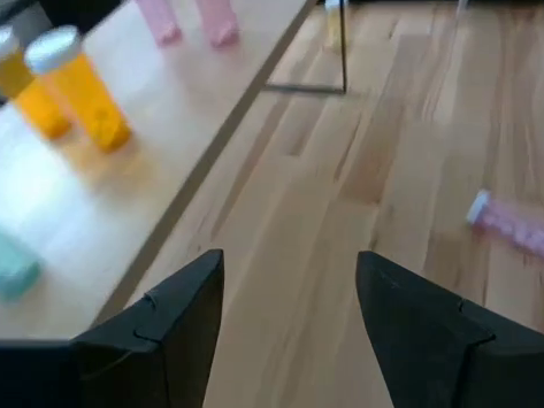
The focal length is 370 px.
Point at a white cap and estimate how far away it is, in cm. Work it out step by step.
Location: (55, 47)
Endpoints: (27, 62), (79, 36)
Size in the image = sqrt((79 - 27)**2 + (62 - 36)**2) = 58 px
Actual size ~ 2.7 cm
Depth = focal length * actual size / size in the image = 370 * 2.7 / 58 = 17.2 cm
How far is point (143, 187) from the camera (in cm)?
19.1
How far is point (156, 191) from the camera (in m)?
0.19
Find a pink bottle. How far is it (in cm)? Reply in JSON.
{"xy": [535, 236], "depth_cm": 27.1}
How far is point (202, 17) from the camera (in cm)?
26.2
